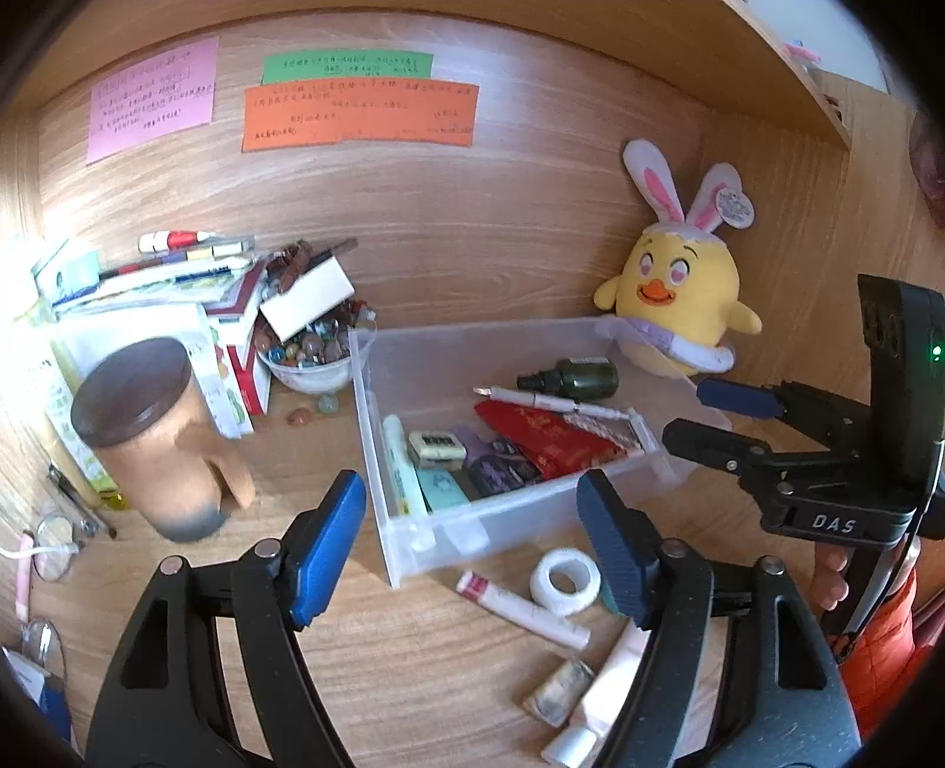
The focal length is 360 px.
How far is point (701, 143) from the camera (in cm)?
33.3
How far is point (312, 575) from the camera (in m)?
0.07
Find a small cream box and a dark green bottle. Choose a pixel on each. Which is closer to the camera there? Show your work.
Small cream box: at (435, 448), depth ~ 23.5 cm
Dark green bottle: at (572, 378), depth ~ 31.3 cm
Comparison: 23.5 < 31.3
Closer to the camera: small cream box
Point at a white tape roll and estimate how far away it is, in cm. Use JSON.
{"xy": [563, 579], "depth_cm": 20.3}
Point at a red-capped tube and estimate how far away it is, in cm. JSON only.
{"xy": [520, 608], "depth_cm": 17.4}
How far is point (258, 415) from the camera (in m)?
0.28
